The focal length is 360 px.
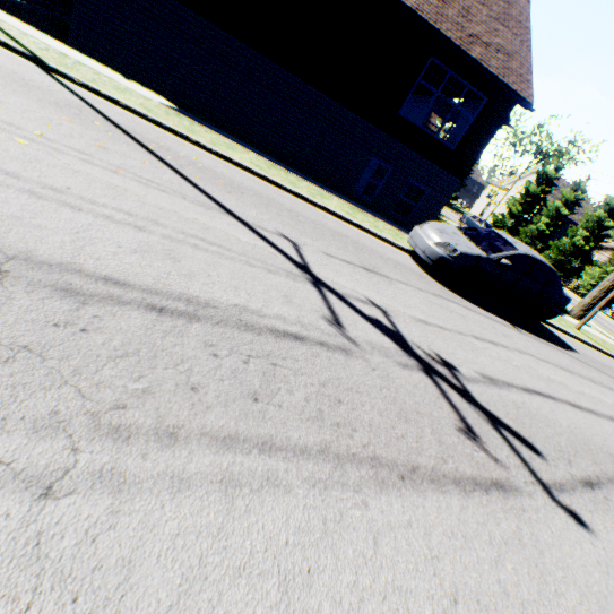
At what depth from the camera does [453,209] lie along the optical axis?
211 feet

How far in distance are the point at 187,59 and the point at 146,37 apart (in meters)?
1.36

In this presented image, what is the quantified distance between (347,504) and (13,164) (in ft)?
13.7

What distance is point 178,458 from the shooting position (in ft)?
6.01

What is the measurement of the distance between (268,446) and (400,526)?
94 cm

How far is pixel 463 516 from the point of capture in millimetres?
2579

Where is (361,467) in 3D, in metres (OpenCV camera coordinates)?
(0.37, 1.09, 2.44)

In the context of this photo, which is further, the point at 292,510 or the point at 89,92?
the point at 89,92

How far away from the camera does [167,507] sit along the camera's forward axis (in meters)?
1.62

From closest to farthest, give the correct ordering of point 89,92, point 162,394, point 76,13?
point 162,394 → point 89,92 → point 76,13

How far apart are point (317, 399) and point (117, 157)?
4433mm

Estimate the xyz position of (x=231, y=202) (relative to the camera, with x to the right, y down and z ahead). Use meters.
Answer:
(-1.23, -1.68, 5.86)

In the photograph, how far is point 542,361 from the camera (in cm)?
755

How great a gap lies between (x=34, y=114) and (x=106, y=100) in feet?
10.4

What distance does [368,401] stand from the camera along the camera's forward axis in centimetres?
314

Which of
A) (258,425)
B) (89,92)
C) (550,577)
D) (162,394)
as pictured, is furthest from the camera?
(89,92)

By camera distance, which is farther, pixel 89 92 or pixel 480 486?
pixel 89 92

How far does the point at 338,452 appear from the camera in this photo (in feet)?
8.02

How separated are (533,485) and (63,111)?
7712 mm

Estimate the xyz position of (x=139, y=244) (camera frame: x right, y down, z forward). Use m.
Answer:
(-1.57, -0.58, 3.36)

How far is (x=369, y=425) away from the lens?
2.87 m

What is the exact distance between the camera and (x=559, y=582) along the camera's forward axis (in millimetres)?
2534

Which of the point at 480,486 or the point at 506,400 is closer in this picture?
the point at 480,486
